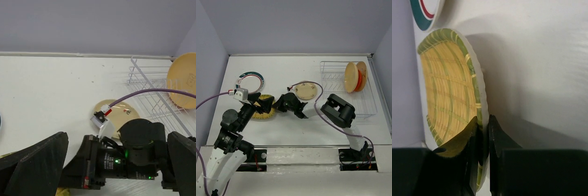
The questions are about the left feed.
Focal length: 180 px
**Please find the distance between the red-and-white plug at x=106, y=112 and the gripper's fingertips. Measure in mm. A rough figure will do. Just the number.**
245

